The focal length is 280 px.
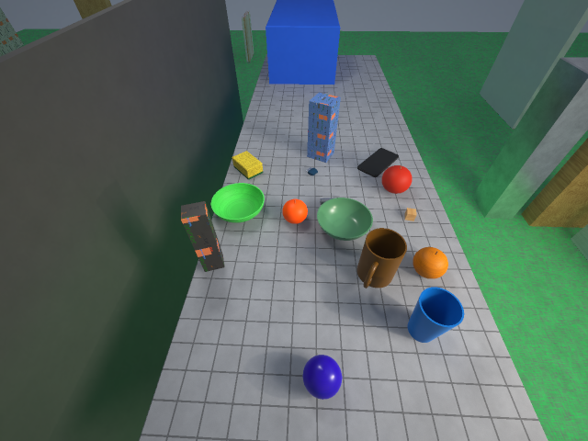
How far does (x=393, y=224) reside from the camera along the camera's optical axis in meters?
0.750

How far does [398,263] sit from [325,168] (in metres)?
0.453

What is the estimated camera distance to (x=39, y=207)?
18.83 inches

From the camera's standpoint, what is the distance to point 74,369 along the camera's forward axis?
56.5 centimetres

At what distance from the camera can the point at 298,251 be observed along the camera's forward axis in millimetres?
692

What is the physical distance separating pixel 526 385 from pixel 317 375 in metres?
1.078

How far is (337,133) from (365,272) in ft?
2.092

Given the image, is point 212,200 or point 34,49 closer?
point 34,49

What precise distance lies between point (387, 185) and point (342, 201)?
0.491 ft

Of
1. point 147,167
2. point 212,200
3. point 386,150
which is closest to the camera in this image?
point 212,200

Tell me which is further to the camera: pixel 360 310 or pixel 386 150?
pixel 386 150

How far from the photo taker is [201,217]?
0.526 m

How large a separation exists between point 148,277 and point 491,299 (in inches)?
55.60

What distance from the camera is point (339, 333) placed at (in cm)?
55.5

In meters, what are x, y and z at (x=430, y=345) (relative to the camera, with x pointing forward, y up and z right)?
(0.539, -0.243, 0.265)

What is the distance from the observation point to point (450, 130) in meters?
2.254

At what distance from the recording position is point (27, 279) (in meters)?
0.461

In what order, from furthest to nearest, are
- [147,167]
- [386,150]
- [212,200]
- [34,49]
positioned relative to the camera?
[386,150] → [147,167] → [212,200] → [34,49]

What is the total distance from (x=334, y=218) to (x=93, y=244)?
574mm

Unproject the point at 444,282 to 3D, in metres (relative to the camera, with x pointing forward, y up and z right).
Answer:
(0.631, -0.141, 0.342)

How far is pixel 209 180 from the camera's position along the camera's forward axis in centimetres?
132.6

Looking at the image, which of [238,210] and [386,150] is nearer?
[238,210]

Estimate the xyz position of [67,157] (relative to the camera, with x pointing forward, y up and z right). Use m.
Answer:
(0.533, 0.121, -0.435)
